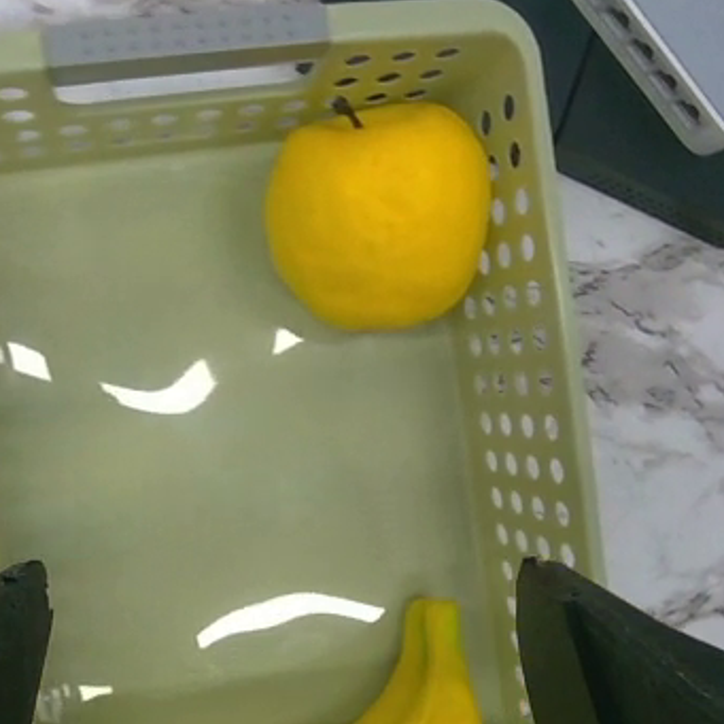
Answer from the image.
<question>To fix the centring error on the pale yellow-green perforated basket at (107,400), should the camera be rotated left or right?
[A] left
[B] right</question>
<answer>[A] left</answer>
<question>Which thirds line could the pale yellow-green perforated basket at (107,400) reach without crossing the centre of the frame: left or right?
[A] right
[B] left</question>
<answer>[B] left</answer>
